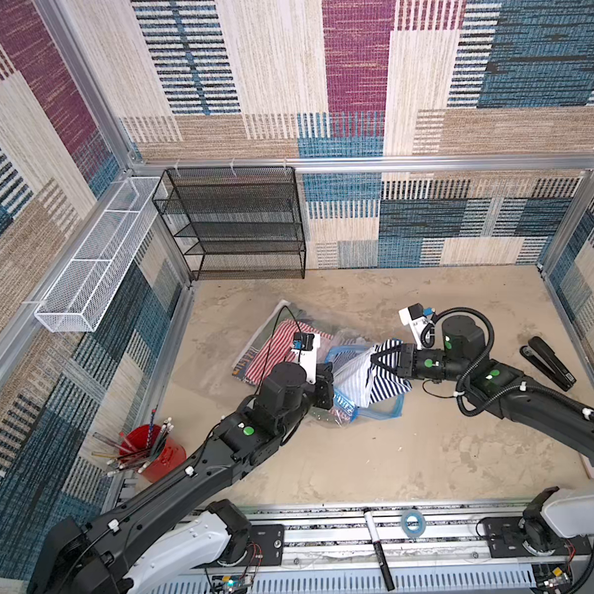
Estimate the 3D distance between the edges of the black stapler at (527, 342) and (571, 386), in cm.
14.6
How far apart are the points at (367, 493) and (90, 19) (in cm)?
110.2
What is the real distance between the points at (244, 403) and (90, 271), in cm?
45.3
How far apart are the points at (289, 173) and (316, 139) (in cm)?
10.6
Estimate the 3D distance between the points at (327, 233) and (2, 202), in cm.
74.0
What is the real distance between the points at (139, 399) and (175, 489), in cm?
62.6
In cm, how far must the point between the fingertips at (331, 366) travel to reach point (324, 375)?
9.9
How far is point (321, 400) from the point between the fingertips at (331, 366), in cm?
10.4
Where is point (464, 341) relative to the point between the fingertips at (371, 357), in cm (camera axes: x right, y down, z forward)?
14.7, -4.7, -15.0
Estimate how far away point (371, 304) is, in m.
1.154
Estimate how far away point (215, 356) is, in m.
1.043
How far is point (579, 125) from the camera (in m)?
0.909
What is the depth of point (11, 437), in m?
0.623
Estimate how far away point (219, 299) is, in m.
1.169
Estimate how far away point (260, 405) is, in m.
0.587
